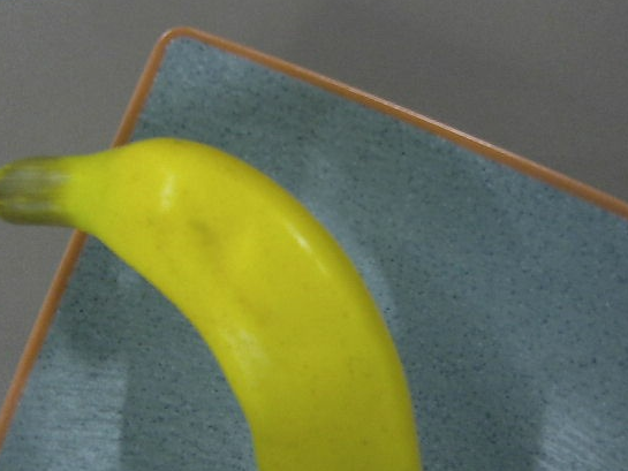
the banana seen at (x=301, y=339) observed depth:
12 centimetres
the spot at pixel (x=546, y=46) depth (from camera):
22 centimetres
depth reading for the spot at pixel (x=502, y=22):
22 centimetres
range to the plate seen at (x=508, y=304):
18 centimetres
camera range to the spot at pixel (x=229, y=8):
22 centimetres
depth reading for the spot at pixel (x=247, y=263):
12 centimetres
